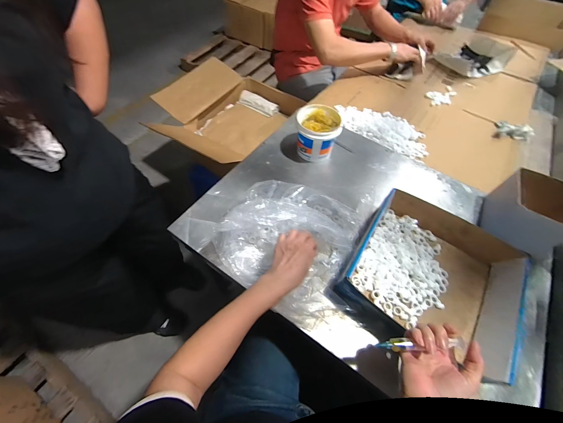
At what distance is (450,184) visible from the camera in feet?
2.511

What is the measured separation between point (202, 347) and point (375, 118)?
0.904 m

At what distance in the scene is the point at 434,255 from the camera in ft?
1.980

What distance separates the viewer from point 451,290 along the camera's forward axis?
57.2cm

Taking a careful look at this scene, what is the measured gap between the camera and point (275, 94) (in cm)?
133.5

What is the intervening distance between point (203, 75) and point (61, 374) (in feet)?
4.832

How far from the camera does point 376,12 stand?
4.185ft

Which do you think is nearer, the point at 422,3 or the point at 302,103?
the point at 302,103

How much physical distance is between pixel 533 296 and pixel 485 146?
2.048ft

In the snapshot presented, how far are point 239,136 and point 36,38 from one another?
35.12 inches

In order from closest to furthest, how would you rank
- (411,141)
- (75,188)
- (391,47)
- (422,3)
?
(75,188), (411,141), (391,47), (422,3)

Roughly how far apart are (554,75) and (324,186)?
154.0 cm

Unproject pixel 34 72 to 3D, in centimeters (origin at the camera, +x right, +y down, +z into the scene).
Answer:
(-33.8, -18.9, 34.6)

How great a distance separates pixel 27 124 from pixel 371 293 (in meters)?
0.630

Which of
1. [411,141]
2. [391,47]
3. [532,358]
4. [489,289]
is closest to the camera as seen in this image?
[532,358]

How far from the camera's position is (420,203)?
0.609 meters

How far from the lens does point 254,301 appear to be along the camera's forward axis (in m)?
0.429

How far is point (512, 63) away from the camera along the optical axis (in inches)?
56.35

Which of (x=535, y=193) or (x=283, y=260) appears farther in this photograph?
(x=535, y=193)

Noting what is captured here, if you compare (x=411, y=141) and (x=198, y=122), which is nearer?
(x=411, y=141)

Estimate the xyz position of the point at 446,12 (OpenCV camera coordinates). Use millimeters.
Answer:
(932, -1123, 1429)

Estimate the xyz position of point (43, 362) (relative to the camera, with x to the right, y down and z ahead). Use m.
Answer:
(-0.972, 0.618, 1.035)

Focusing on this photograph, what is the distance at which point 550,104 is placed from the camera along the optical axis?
1.147 metres
